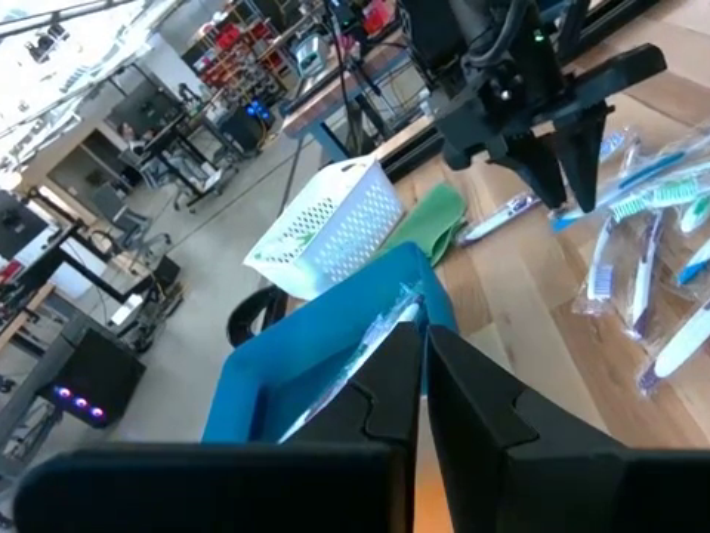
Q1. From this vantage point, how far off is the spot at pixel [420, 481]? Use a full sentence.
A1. The depth of the spot at pixel [420, 481] is 0.336m.

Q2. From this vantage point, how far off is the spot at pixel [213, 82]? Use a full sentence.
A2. The depth of the spot at pixel [213, 82] is 5.745m.

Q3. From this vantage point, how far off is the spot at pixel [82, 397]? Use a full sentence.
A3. The depth of the spot at pixel [82, 397] is 3.349m.

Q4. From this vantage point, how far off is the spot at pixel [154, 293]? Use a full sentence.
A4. The depth of the spot at pixel [154, 293] is 4.599m.

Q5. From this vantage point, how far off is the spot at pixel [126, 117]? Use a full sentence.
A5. The depth of the spot at pixel [126, 117] is 5.566m.

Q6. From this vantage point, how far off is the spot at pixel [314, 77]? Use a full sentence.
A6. The depth of the spot at pixel [314, 77] is 2.119m.

